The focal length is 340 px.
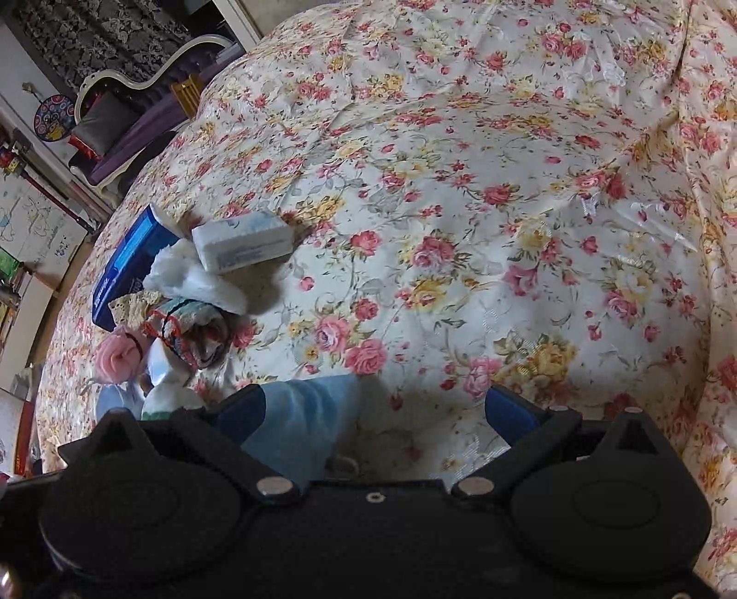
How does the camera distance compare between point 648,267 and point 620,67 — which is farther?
point 620,67

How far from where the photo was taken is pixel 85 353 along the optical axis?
387 mm

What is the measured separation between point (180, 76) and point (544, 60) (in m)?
2.026

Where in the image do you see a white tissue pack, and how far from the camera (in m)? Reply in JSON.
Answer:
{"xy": [242, 247], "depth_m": 0.240}

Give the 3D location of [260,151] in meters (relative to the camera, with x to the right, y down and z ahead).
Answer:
(-0.151, -0.196, 0.396)

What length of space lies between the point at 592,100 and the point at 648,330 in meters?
0.286

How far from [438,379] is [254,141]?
41.4 centimetres

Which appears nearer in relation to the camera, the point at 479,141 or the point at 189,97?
the point at 479,141

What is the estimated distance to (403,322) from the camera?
0.213 m

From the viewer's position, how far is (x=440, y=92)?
0.364 meters

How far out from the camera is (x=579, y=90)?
291 millimetres

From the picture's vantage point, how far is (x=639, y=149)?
0.711 ft

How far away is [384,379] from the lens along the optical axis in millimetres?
201

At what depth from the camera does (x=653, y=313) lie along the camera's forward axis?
0.552ft

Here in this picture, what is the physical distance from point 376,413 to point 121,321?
326 millimetres

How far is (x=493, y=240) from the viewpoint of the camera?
220 millimetres

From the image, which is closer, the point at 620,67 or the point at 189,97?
the point at 620,67

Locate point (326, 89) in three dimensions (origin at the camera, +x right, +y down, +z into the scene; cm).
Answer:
(-7.5, -31.3, 43.0)
